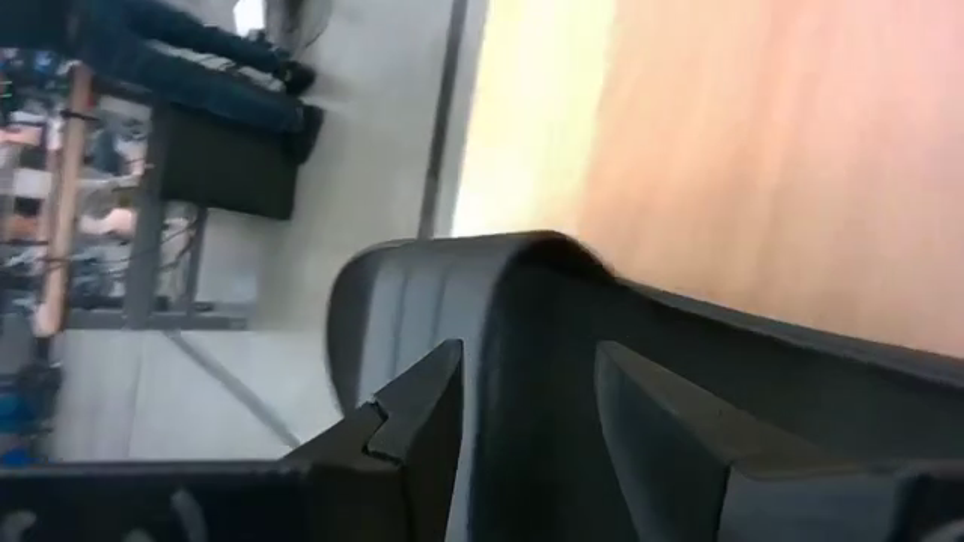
left or right to line up w/ the ribbed strap near (399, 301)?

It's left for the ribbed strap near (399, 301).

How much does the wrist need to advance for the fingertips to be even with the ribbed strap near (399, 301)?

2.1 inches forward.

